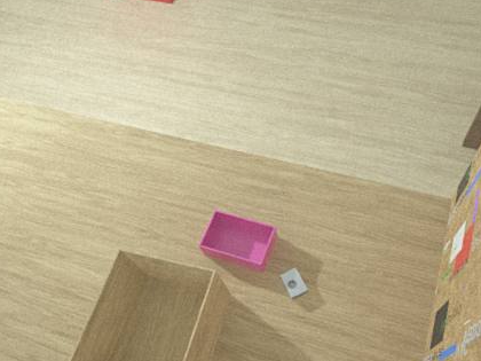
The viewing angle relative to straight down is 33°.
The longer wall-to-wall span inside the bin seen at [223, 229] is 6.7 in.
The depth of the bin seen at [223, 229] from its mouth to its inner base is 2.3 in.
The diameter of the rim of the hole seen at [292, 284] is 0.9 in.
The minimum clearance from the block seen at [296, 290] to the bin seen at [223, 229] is 1.9 in.
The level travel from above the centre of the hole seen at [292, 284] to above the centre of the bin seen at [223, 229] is 7.5 in.
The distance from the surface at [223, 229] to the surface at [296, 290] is 11.1 in.
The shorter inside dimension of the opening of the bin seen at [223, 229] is 4.2 in.
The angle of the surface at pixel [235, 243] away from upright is 90°.
